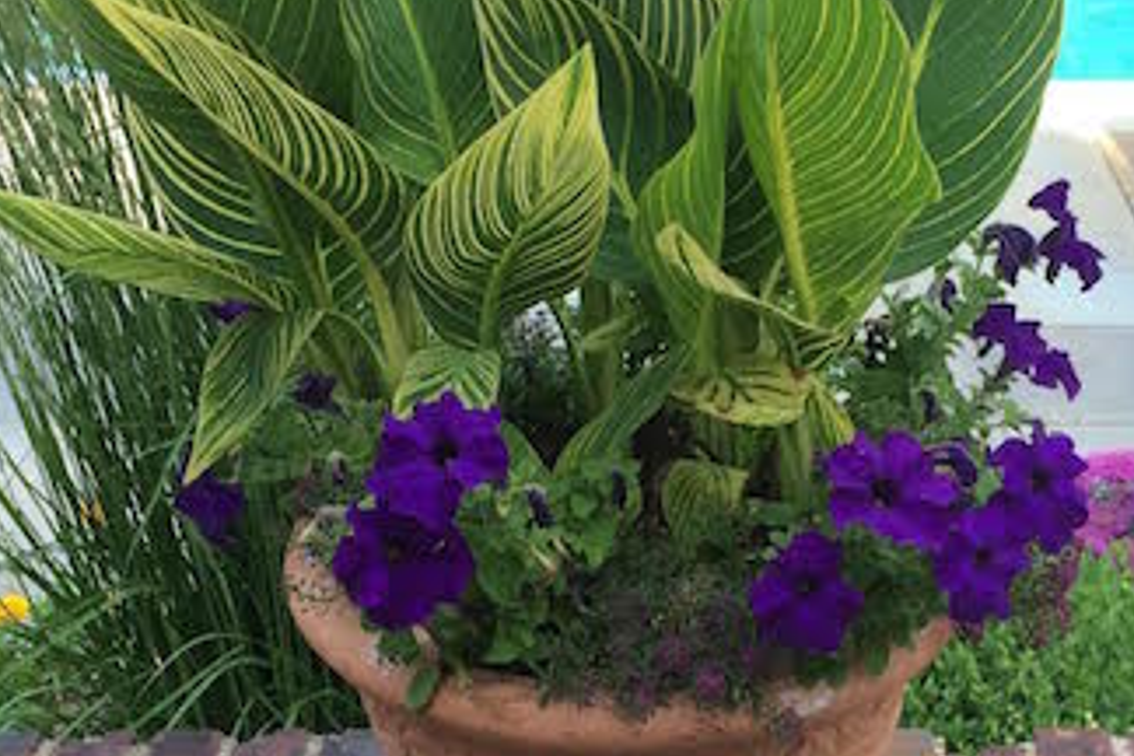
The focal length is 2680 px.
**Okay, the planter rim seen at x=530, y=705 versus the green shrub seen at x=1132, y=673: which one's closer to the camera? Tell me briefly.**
The planter rim, by the look of it.

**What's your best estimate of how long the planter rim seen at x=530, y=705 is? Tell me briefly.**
It's about 0.32 meters long.

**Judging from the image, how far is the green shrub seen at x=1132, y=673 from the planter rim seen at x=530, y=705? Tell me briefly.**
Just about 1.04 meters.

